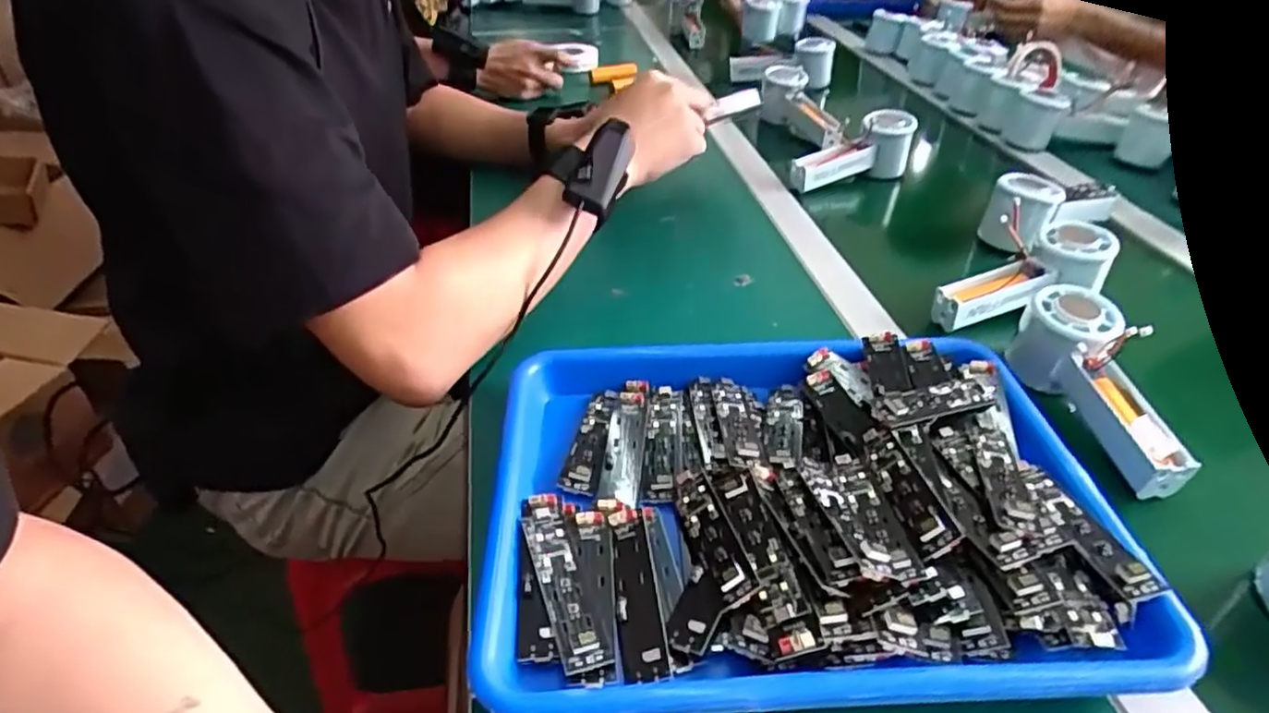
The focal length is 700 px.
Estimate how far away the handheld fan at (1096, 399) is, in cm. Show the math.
Endpoints: (1029, 302), (1197, 472)
True size ≈ 16.1 cm
Apparent size = sqrt((1197 - 1029)^2 + (472 - 302)^2) = 239 px
Distance from the camera = focal length * true size / apparent size = 700 * 16.1 / 239 = 47.2 cm
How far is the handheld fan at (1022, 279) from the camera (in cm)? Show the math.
Endpoints: (933, 296), (1119, 245)
True size ≈ 15.6 cm
Apparent size = sqrt((1119 - 933)^2 + (296 - 245)^2) = 193 px
Distance from the camera = focal length * true size / apparent size = 700 * 15.6 / 193 = 56.6 cm
